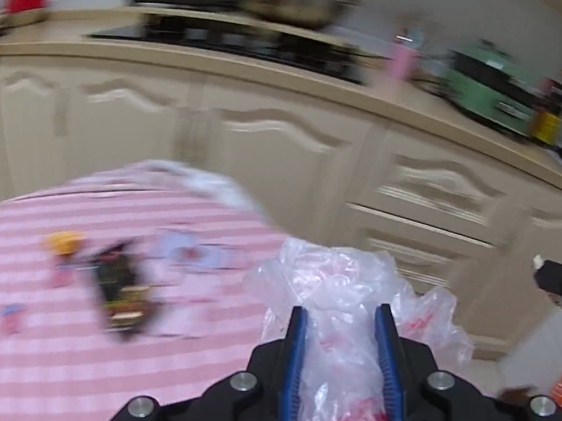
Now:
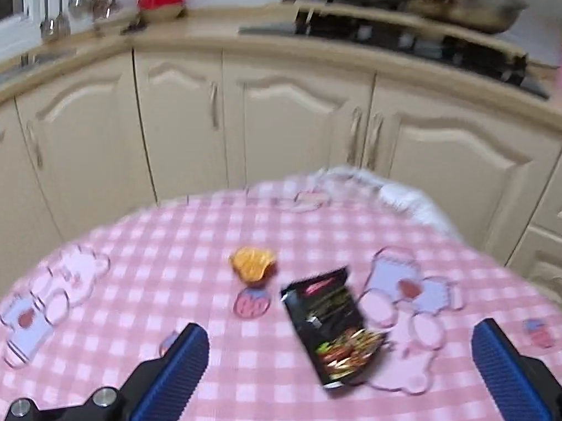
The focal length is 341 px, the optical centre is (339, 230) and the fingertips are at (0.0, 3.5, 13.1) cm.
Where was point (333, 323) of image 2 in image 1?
[122, 284]
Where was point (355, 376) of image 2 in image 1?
[139, 325]
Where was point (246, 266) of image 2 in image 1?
[61, 245]
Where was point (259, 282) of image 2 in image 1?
[71, 257]
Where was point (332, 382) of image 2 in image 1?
[122, 331]
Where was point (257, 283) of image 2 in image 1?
[69, 258]
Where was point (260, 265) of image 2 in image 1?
[72, 243]
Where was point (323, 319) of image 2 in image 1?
[118, 281]
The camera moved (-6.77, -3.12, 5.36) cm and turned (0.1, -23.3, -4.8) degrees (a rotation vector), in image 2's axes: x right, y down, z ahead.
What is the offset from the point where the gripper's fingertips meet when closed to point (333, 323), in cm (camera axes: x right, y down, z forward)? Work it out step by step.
Match in image 1: (122, 284)
Lens distortion: large, but it has little effect on this depth
Without the rotation = (122, 284) rotated by (-0.1, 23.3, 4.8) degrees = (281, 266)
Disparity in y = 266 − 323 = -57 px
Pixels from centre = 266 − 230 = 36 px
Depth = (focal length × move down − pixels from centre × move ahead) / disparity = (341 × (-3.12) − 36 × 5.36) / (-57) = (-1063.92 − 192.96) / (-57) = -1256.88 / (-57) = 22.1 cm
Right of the camera = (x − centre x) × depth / focal length = (333 − 339) × 22.1 / 341 = -0.4 cm
Down from the camera = (y − centre y) × depth / focal length = (323 − 230) × 22.1 / 341 = 6.0 cm
From the fingertips = (right, down, depth) − fingertips = (-0.4, 6.0, 22.1) − (0.0, 3.5, 13.1) = (-0.4, 2.5, 9.0) cm
If I closed now, would that point be between the fingertips? no
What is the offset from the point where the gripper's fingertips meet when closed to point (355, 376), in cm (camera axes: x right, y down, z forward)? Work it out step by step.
Match in image 1: (139, 325)
Lens distortion: large, but it has little effect on this depth
Without the rotation = (139, 325) rotated by (-0.1, 23.3, 4.8) degrees = (290, 303)
Disparity in y = 303 − 376 = -73 px
Pixels from centre = 303 − 230 = 73 px
Depth = (focal length × move down − pixels from centre × move ahead) / disparity = (341 × (-3.12) − 73 × 5.36) / (-73) = (-1063.92 − 391.28) / (-73) = -1455.2 / (-73) = 19.9 cm
Right of the camera ≈ 1.0 cm
Down from the camera ≈ 9.1 cm
From the fingertips = (right, down, depth) − fingertips = (1.0, 9.1, 19.9) − (0.0, 3.5, 13.1) = (1.0, 5.6, 6.8) cm
If I closed now, would that point be between the fingertips? no
